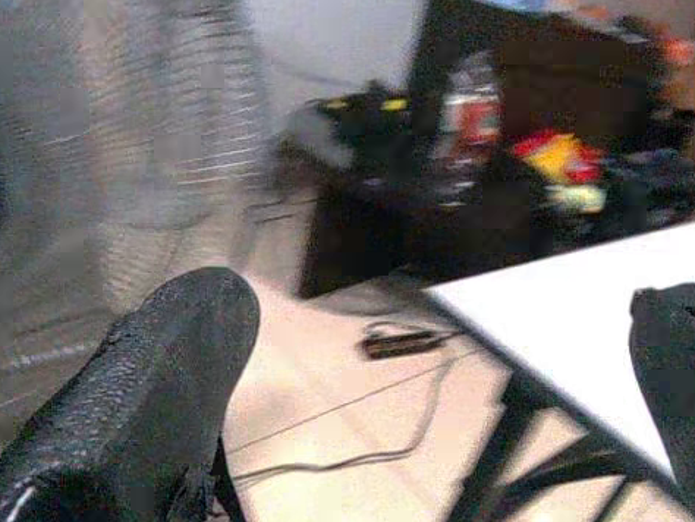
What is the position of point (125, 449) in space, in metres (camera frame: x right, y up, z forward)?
(-0.022, -0.019, 0.063)

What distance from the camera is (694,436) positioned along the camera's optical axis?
0.077 metres

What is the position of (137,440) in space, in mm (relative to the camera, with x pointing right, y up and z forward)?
(-22, -19, 65)

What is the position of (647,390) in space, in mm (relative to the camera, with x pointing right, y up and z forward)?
(48, -21, 93)

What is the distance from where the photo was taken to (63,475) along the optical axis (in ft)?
0.192

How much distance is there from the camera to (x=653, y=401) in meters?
0.090

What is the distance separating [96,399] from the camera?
6.5 centimetres

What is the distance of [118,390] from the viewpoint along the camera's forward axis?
66 millimetres

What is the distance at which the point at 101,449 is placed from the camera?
61mm

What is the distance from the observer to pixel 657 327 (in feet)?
0.289

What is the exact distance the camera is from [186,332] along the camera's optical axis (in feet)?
0.251

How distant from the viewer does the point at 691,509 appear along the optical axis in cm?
7.9

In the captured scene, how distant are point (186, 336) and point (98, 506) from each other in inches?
0.86

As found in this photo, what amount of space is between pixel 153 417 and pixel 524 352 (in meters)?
0.335
